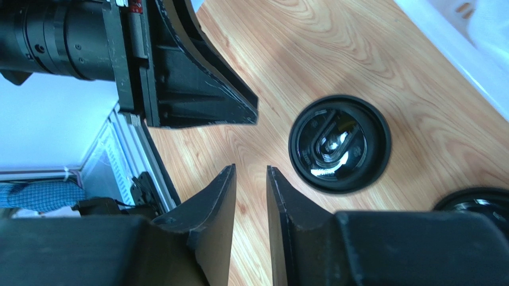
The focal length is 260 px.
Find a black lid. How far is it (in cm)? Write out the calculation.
Pixel: (340, 134)
Edges: (289, 144), (390, 144)
Apparent size = 390 - 289 = 101 px
True size ≈ 8.3 cm
Distance = focal length · true size / apparent size = 260 · 8.3 / 101 = 21.4 cm
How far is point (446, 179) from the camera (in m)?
0.250
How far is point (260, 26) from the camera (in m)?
0.394
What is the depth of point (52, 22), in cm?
16.5
